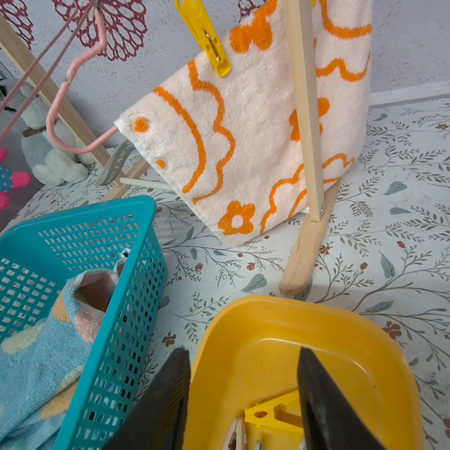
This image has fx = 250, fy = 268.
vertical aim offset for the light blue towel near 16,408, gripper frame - Down by 14.5 cm
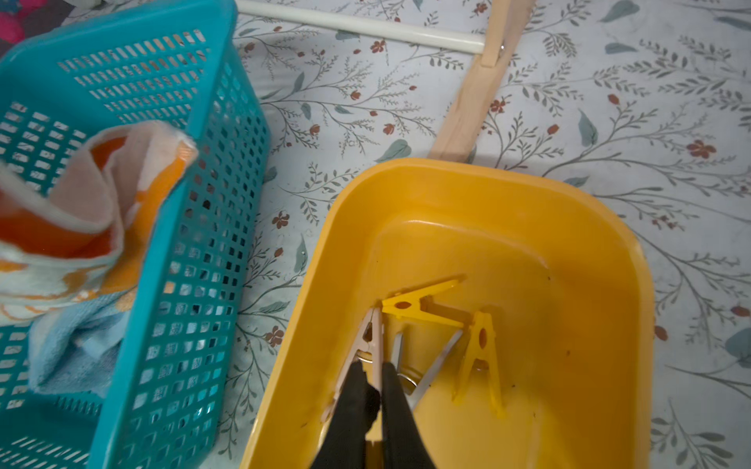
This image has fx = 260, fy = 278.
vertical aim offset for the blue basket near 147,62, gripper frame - Up by 10.8 cm
